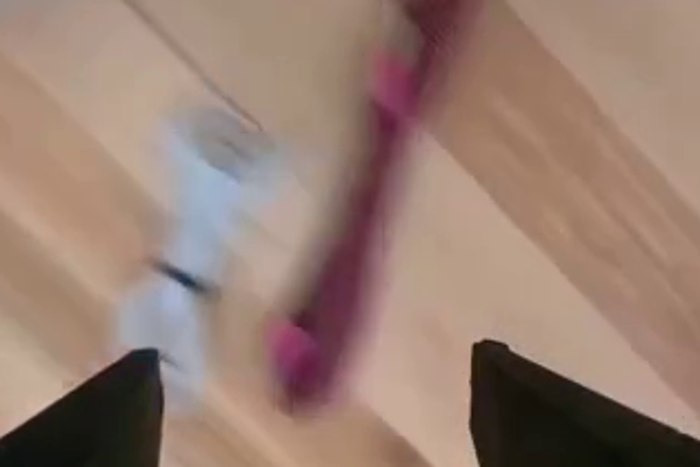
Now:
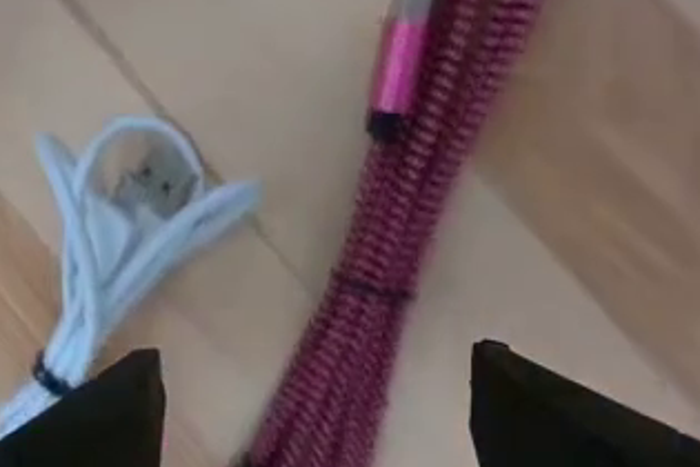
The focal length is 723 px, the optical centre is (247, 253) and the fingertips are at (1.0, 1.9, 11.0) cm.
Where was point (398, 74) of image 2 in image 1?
[383, 80]
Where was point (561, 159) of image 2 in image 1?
[478, 124]
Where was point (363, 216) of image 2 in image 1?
[363, 162]
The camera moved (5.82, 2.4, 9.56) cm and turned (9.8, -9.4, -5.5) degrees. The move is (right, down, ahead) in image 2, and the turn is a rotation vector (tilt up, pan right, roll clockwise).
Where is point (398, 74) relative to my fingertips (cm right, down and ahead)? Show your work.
Same point in image 1: (383, 80)
Lens distortion: small
With the camera's turn undone = (383, 80) rotated by (-9.8, 9.4, 5.5) degrees = (517, 222)
Parallax in y = 222 - 74 = 148 px
Pixels from centre = 222 - 253 = -31 px
Depth = (focal length × move down - pixels from centre × move ahead) / parallax = (723 × 2.4 - (-31) × 9.56) / 148 = (1735.2 - (-296.36)) / 148 = 2031.56 / 148 = 13.7 cm
Right of the camera = (x - centre x) × depth / focal length = (398 - 247) × 13.7 / 723 = 2.9 cm
Down from the camera = (y - centre y) × depth / focal length = (74 - 253) × 13.7 / 723 = -3.4 cm
Offset = (right, down, depth) - fingertips = (2.9, -3.4, 13.7) - (1.0, 1.9, 11.0) = (1.9, -5.3, 2.7) cm
Between the fingers? no
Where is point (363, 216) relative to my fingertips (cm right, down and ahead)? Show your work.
Same point in image 1: (363, 162)
Lens distortion: small
With the camera's turn undone = (363, 162) rotated by (-9.8, 9.4, 5.5) degrees = (491, 303)
Parallax in x = 491 - 363 = 128 px
Pixels from centre = 491 - 247 = 244 px
Depth = (focal length × move right - pixels from centre × move ahead) / parallax = (723 × 5.82 - 244 × 9.56) / 128 = (4207.86 - 2332.64) / 128 = 1875.22 / 128 = 14.7 cm
Right of the camera = (x - centre x) × depth / focal length = (363 - 247) × 14.7 / 723 = 2.4 cm
Down from the camera = (y - centre y) × depth / focal length = (216 - 253) × 14.7 / 723 = -0.8 cm
Offset = (right, down, depth) - fingertips = (2.4, -0.8, 14.7) - (1.0, 1.9, 11.0) = (1.4, -2.7, 3.7) cm
Between the fingers? no
